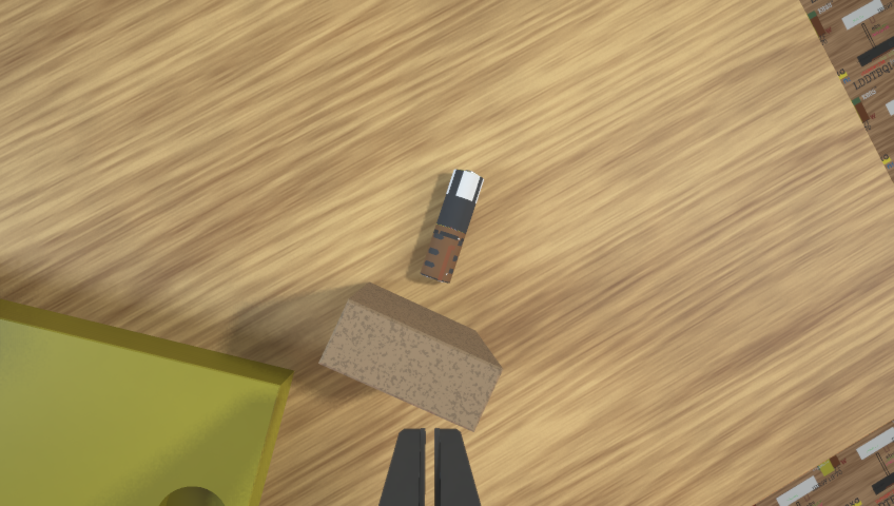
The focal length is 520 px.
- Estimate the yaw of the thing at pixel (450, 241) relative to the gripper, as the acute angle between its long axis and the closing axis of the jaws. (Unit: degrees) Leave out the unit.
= 72
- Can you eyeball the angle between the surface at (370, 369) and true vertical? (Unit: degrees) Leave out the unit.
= 90
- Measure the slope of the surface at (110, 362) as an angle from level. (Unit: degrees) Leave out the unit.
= 0
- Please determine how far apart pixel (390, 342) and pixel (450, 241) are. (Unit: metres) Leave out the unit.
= 0.07
